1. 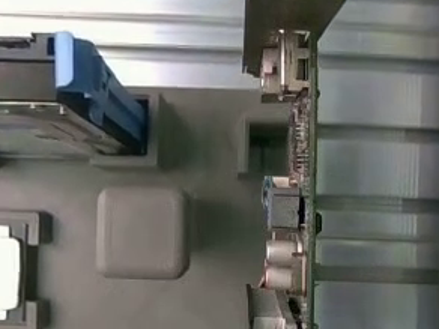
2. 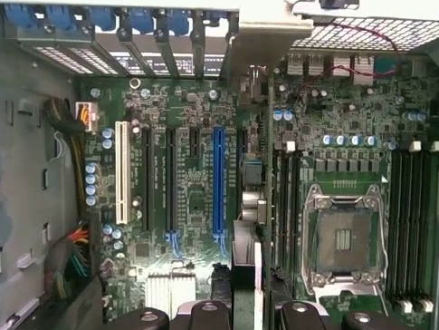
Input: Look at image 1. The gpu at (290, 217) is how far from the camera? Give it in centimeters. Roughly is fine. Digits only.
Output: 15
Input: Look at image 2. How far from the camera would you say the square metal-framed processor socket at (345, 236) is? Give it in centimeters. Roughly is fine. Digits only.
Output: 32
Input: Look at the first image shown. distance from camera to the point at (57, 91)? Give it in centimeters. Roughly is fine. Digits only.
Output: 18
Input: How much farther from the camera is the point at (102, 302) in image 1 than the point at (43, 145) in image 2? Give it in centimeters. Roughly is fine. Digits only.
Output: 7
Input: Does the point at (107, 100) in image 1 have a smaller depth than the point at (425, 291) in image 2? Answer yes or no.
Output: Yes
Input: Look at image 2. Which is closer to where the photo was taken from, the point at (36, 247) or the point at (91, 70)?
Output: point at (36, 247)
